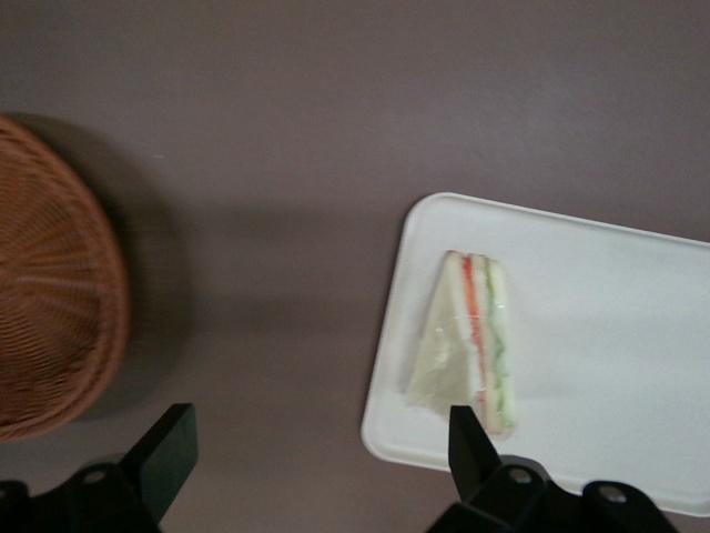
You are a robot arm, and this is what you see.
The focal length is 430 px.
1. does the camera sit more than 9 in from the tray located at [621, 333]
yes
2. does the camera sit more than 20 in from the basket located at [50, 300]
no
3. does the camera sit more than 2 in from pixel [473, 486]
yes
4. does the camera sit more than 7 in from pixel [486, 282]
yes
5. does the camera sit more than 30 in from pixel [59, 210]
no
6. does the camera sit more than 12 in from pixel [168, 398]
yes
